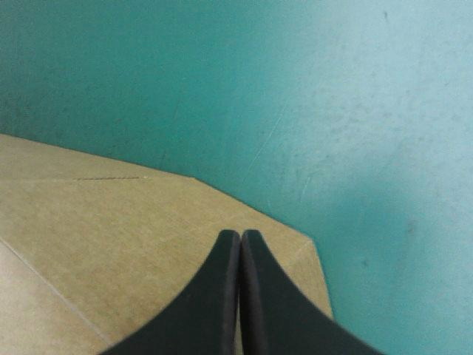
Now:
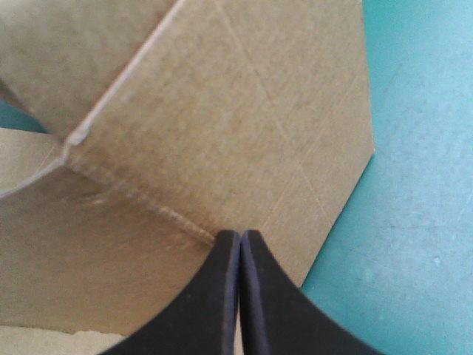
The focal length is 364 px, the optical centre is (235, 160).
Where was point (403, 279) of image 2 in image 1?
hidden
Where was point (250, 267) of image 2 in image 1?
on the gripper
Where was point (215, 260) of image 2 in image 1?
on the gripper
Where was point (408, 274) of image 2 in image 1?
hidden
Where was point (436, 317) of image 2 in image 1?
hidden
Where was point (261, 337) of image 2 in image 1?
on the gripper
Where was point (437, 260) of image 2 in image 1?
hidden
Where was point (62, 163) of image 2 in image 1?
out of view
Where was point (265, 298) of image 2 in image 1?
on the gripper
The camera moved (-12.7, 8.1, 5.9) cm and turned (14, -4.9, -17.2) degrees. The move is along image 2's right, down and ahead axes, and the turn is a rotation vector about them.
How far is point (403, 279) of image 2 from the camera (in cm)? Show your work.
Same point in image 1: hidden, so can't triangulate
Depth ≈ 20.2 cm
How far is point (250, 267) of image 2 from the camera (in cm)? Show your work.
Same point in image 1: it moves with the camera, so can't triangulate
Depth ≈ 9.3 cm
